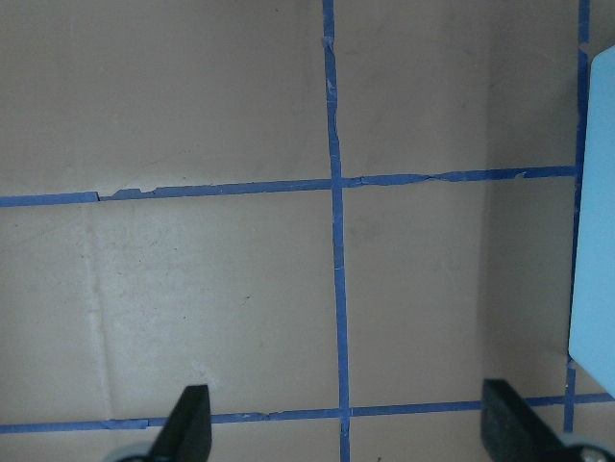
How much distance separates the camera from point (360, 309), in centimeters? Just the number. 45.3
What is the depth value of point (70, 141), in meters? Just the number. 0.425
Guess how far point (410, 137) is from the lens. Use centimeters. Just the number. 42.7
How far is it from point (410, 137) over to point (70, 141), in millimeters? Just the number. 324
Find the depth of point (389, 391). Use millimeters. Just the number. 467
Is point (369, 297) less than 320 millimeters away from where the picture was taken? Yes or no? No.
